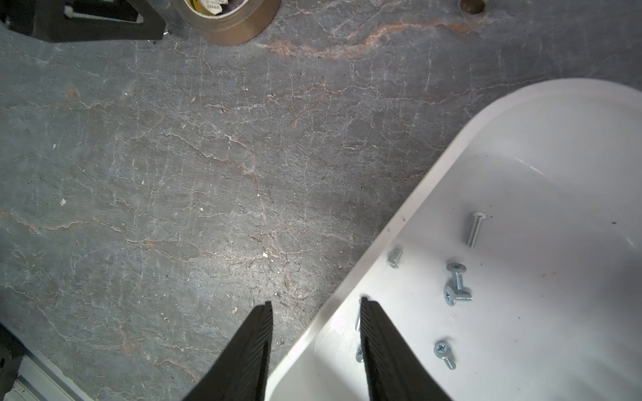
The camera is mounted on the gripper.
> How far to the left or right of where the gripper is pointing is the screw @ (478, 215)?
right by 110 mm
> What's the camera's distance to the screw @ (478, 215)?
154 mm
